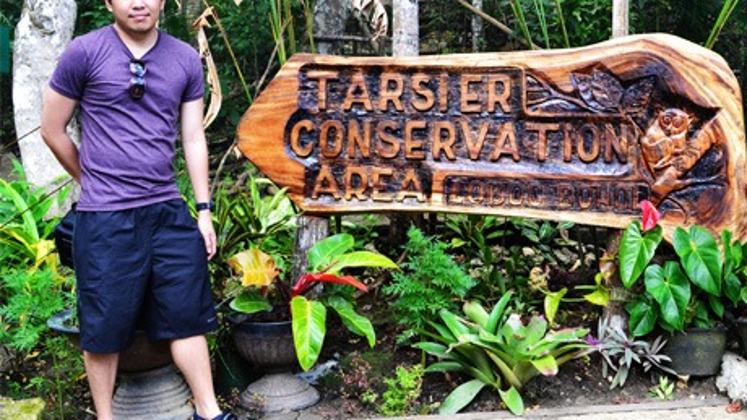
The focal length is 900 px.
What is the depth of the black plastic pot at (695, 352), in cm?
407.8
